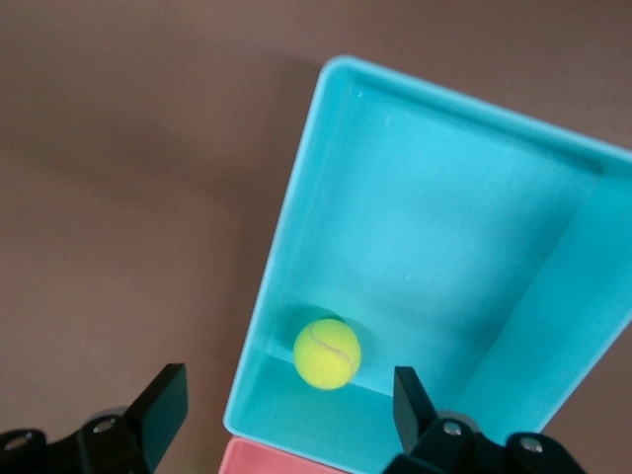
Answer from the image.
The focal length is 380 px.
If the image were rotated 180 degrees, which side would the blue bin at (459, 226) be on, left or right?
left

If you read the photo like a line of English text, does the blue bin at (459, 226) come after or before the middle?
after

